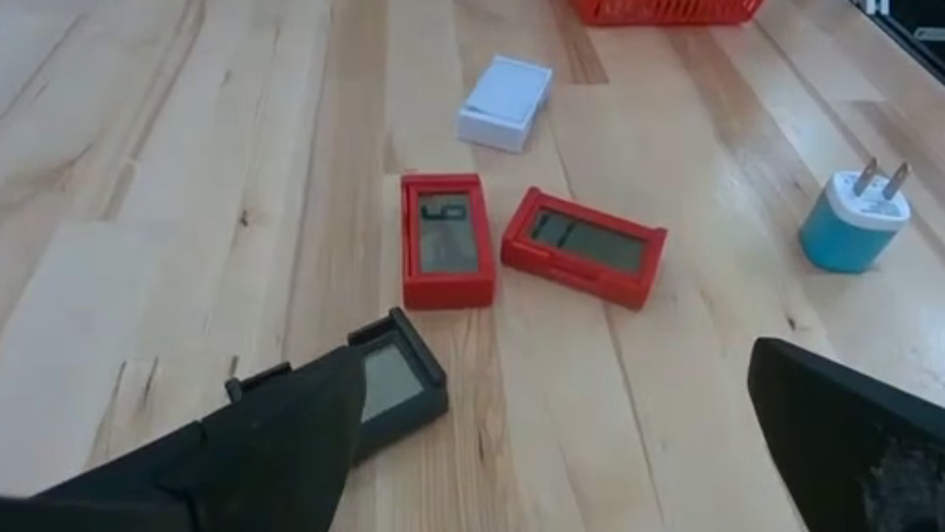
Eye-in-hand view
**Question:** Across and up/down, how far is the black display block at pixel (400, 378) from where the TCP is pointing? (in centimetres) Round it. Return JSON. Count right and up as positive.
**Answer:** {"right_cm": -5, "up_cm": -5}

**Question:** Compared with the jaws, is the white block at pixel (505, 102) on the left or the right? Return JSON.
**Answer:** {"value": "left"}

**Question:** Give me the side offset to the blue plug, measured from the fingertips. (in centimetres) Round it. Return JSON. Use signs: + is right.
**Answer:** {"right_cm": 13}

